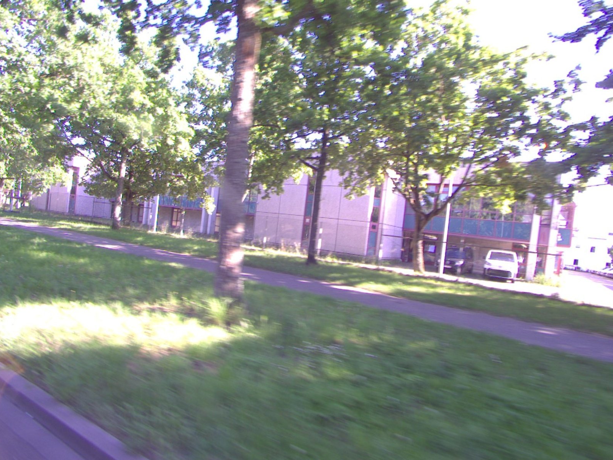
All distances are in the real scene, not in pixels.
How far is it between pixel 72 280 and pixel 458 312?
770 cm

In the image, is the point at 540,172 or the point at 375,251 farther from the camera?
the point at 375,251

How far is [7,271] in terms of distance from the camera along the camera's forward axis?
704 cm

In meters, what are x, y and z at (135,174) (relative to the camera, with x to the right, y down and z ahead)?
(-10.88, -3.37, 24.24)

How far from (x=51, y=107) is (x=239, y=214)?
7409mm

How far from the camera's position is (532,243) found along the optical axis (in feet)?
84.2

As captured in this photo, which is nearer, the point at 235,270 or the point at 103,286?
the point at 235,270

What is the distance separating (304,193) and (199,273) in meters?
21.9

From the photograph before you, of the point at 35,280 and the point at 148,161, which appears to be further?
the point at 148,161

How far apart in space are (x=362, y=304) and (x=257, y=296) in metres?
2.32

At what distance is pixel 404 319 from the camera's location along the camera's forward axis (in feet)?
21.4

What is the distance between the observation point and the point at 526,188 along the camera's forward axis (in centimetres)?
1166

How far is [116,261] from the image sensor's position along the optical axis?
31.6 feet

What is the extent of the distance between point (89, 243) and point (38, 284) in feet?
28.6

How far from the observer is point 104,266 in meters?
8.76

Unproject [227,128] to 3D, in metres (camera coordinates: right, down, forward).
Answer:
(-1.07, -1.32, 5.18)

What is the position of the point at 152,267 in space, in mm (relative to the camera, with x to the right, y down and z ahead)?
(-3758, 895, 9255)

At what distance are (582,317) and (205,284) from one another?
8.76 m

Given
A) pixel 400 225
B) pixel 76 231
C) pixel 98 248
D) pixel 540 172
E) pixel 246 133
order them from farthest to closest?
pixel 400 225
pixel 76 231
pixel 98 248
pixel 540 172
pixel 246 133

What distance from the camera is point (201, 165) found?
25.4 metres

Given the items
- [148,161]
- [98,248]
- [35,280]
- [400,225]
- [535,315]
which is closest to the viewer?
[35,280]

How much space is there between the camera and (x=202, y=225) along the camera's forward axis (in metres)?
43.0

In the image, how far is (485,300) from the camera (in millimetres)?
10038
